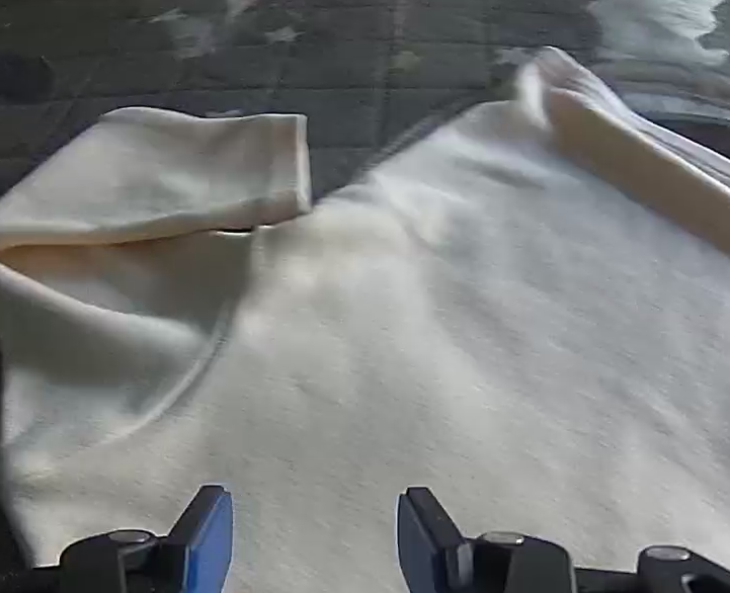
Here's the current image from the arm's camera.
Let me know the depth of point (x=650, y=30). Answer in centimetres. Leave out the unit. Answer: 42.1
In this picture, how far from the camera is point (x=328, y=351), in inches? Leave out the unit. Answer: 9.0
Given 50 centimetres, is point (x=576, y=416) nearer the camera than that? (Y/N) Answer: Y
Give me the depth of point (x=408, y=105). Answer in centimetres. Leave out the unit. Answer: 34.8
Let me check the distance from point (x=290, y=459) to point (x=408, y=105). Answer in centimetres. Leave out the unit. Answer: 20.4
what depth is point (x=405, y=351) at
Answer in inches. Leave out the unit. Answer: 9.1
